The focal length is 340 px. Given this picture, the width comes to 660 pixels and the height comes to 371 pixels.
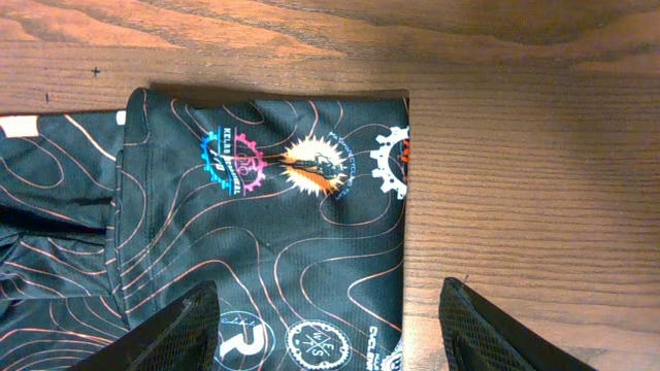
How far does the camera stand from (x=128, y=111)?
21.1 centimetres

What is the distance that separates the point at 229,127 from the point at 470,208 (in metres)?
0.164

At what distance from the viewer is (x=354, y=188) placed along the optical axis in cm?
21.0

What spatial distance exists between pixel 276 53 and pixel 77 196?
167 millimetres

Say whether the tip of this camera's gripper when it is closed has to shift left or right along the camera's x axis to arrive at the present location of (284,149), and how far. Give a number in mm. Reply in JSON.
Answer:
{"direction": "left", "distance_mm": 27}

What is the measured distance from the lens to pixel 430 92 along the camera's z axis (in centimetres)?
21.2

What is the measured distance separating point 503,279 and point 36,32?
350 millimetres

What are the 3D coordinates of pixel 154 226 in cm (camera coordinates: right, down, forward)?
(-11.1, 2.7, 21.5)

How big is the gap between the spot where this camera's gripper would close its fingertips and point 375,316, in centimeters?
12.7

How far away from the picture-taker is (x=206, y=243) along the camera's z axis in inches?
8.42

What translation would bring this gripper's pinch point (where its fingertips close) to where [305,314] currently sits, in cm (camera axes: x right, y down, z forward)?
(-1.4, 5.0, 12.2)

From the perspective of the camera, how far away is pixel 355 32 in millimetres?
210

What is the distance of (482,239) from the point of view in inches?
8.68

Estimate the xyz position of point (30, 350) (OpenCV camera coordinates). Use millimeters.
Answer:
(-218, 123, 244)

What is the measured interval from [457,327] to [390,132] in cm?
14.7

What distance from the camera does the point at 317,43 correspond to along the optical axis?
0.211 metres

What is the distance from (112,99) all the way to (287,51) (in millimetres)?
121

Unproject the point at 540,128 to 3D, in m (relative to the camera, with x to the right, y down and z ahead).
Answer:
(0.136, -0.035, 0.211)

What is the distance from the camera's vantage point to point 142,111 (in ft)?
0.687

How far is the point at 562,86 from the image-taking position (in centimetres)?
20.8

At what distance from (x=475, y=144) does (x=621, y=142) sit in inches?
3.59

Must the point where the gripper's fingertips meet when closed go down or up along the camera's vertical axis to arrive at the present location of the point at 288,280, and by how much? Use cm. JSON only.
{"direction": "down", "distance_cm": 2.7}
